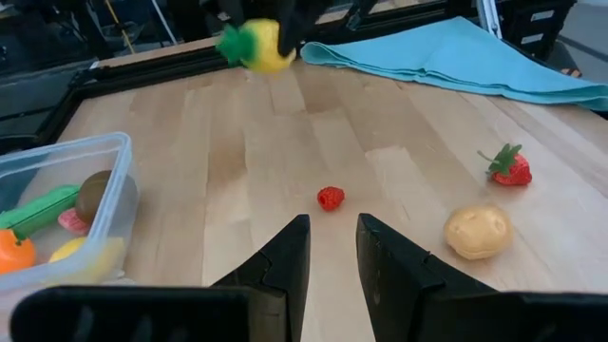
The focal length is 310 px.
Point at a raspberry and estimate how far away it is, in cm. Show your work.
Location: (330, 196)
Endpoints: (321, 206), (339, 188)
Size in pixels = √((339 - 321)² + (206 - 188)²) = 25 px
True size ≈ 2.5 cm
Distance = focal length × true size / size in pixels = 310 × 2.5 / 25 = 31.0 cm
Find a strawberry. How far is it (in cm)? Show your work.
Location: (509, 166)
Endpoints: (501, 150), (510, 185)
Size in pixels = √((510 - 501)² + (185 - 150)²) = 36 px
True size ≈ 3.4 cm
Distance = focal length × true size / size in pixels = 310 × 3.4 / 36 = 29.3 cm
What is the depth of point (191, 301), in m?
0.035
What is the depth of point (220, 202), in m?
0.332
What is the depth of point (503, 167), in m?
0.288
